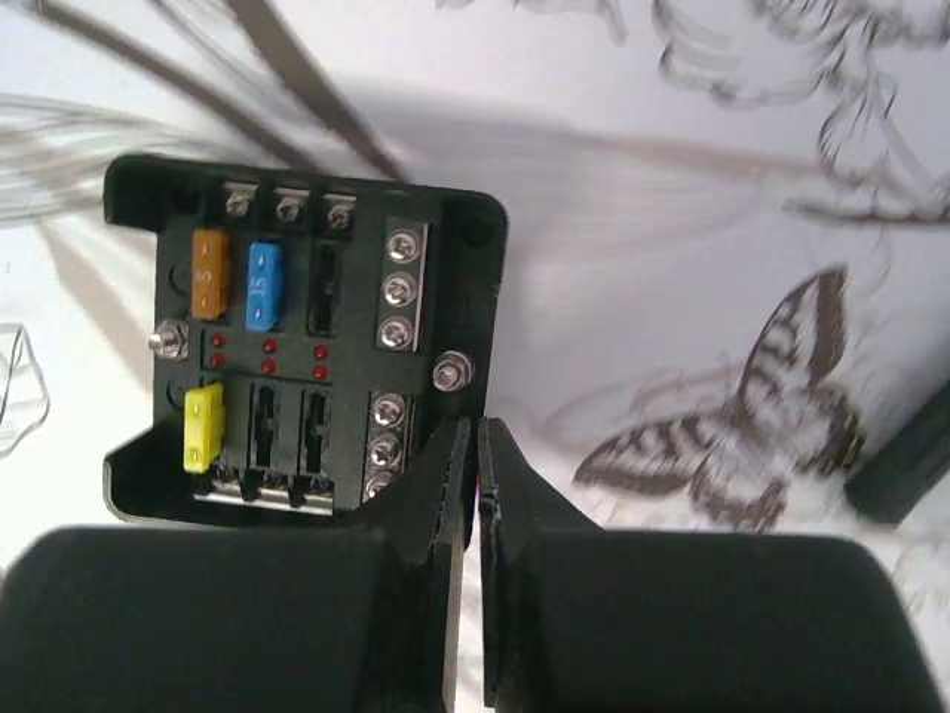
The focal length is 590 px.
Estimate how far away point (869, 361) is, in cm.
15.9
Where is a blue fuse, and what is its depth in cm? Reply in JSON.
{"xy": [264, 259], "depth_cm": 13.5}
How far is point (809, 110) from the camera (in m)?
0.148
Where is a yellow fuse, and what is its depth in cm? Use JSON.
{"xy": [202, 401], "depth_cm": 13.5}
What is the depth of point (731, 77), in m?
0.148
